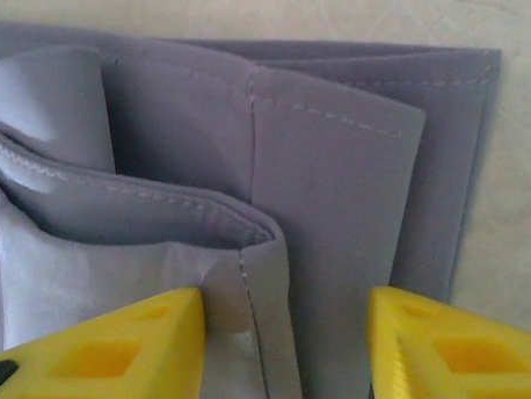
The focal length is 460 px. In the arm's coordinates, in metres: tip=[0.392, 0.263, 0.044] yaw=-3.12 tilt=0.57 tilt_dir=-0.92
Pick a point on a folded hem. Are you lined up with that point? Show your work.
Folded hem: pixel (328, 174)
Going straight down, the gripper lands at: (291, 304)
Gap right in the picture ≈ 0.007 m
Gap up in the picture ≈ 0.027 m
Picture right, in the arm's axes = (cos(yaw), sin(yaw)) = (cos(-3.12), sin(-3.12)) = (-1.000, -0.022)
Picture up, in the arm's axes = (-sin(yaw), cos(yaw)) = (0.022, -1.000)
Move = gap right × picture right + gap up × picture up = 0.007 × (-1.000, -0.022) + 0.027 × (0.022, -1.000) = (-0.006, -0.027) m
Target = tip + move = (0.392, 0.263) + (-0.006, -0.027) = (0.386, 0.236) m
Distance to move = √((-0.006)² + (-0.027)²) = 0.028 m
Lined up (within 0.02 m)? 0.028 ≥ 0.02, so no
